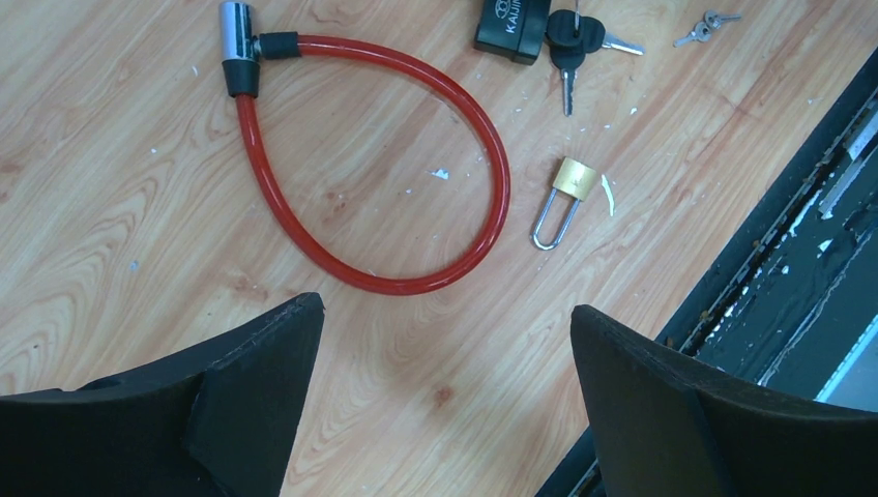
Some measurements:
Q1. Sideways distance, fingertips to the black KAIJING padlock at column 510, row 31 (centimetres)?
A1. right 4.2

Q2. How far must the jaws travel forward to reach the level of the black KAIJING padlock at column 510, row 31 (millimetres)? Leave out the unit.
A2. 248

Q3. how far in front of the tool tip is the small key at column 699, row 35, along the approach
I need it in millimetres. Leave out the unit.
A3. 294

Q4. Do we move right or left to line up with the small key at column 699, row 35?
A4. right

